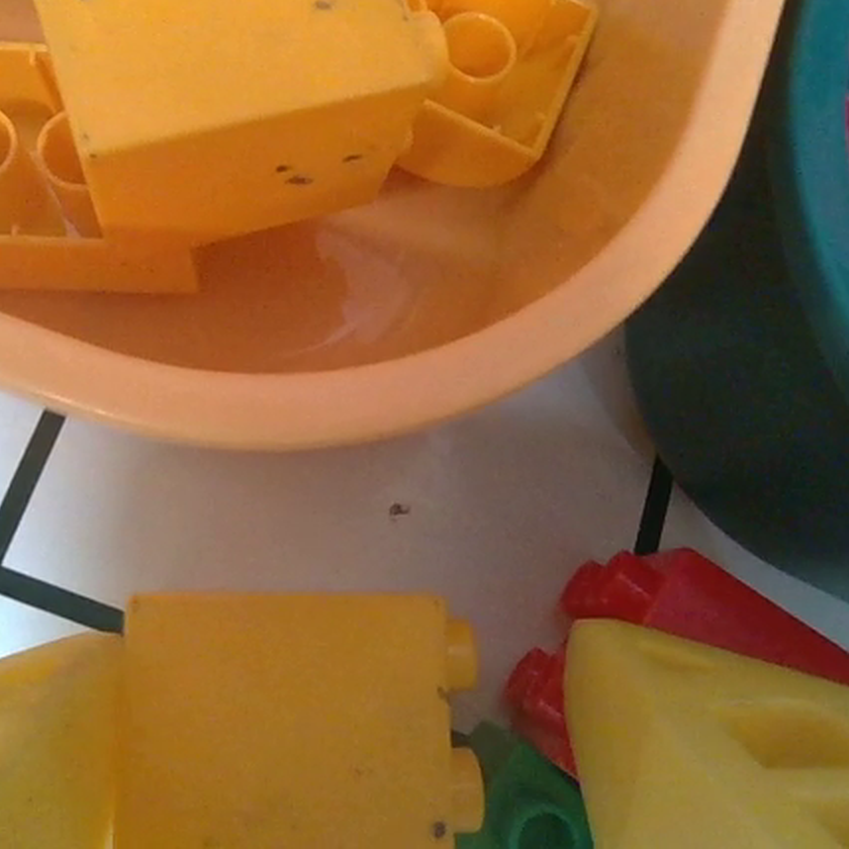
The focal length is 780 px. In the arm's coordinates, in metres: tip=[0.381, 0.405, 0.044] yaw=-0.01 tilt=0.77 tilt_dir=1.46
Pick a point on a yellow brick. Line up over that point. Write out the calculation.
Yellow brick: pixel (283, 715)
Spot straight below the gripper: (343, 671)
Error right in the image ≈ -0.007 m
Error up in the image ≈ -0.004 m
Image right, in the arm's axes = (cos(yaw), sin(yaw)) = (cos(-0.01), sin(-0.01)) = (1.000, -0.010)
Image up, in the arm's axes = (-sin(yaw), cos(yaw)) = (0.010, 1.000)
Move = error right × image right + error up × image up = -0.007 × (1.000, -0.010) + (-0.004) × (0.010, 1.000) = (-0.007, -0.004) m
Goal = tip + move = (0.381, 0.405) + (-0.007, -0.004) = (0.374, 0.401) m
Length of the move = √((-0.007)² + (-0.004)²) = 0.008 m
Lined up before moving (within 0.02 m)? 0.008 < 0.02, so yes
